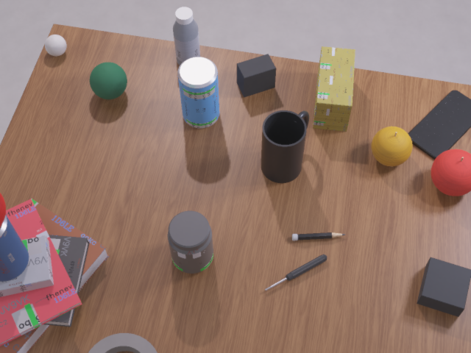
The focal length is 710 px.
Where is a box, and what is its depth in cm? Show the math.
Location: (444, 287)
Edges: (438, 309), (452, 264)
Apparent size = sqrt((452 - 438)^2 + (309 - 264)^2) = 47 px
Physical size ≈ 7.3 cm
Depth = focal length * physical size / apparent size = 710 * 7.3 / 47 = 110.3 cm
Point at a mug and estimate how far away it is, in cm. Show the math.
Location: (283, 157)
Edges: (261, 145), (304, 147)
Apparent size = sqrt((304 - 261)^2 + (147 - 145)^2) = 43 px
Physical size ≈ 6.8 cm
Depth = focal length * physical size / apparent size = 710 * 6.8 / 43 = 112.3 cm
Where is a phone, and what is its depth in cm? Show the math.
Location: (443, 125)
Edges: (431, 111), (458, 139)
Apparent size = sqrt((458 - 431)^2 + (139 - 111)^2) = 39 px
Physical size ≈ 7.0 cm
Depth = focal length * physical size / apparent size = 710 * 7.0 / 39 = 127.4 cm
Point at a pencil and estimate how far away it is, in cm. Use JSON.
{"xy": [316, 236], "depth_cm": 114.1}
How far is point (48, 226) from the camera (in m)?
1.132
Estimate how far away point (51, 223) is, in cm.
113.4
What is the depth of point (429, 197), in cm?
118.8
